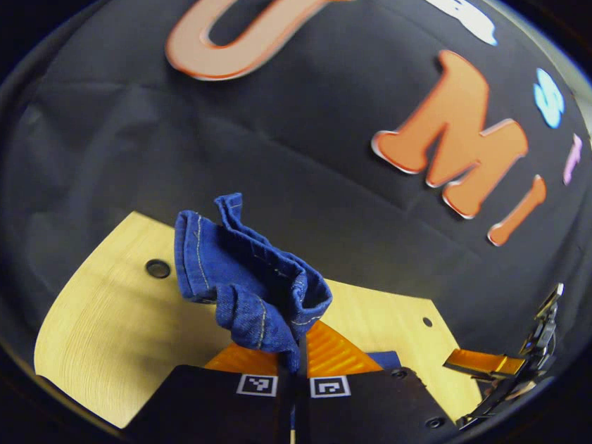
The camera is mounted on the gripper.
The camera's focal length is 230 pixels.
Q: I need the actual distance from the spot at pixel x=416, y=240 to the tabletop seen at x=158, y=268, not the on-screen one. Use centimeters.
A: 65.0 cm.
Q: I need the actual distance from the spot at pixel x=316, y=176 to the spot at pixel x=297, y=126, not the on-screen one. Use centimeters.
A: 12.1 cm.
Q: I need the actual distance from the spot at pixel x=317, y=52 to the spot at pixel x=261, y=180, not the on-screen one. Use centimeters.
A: 30.5 cm.
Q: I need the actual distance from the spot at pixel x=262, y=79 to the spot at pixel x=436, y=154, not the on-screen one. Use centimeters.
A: 36.9 cm.
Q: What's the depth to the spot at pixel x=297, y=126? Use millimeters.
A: 368 mm.
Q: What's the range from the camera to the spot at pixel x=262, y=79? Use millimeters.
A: 307 mm.
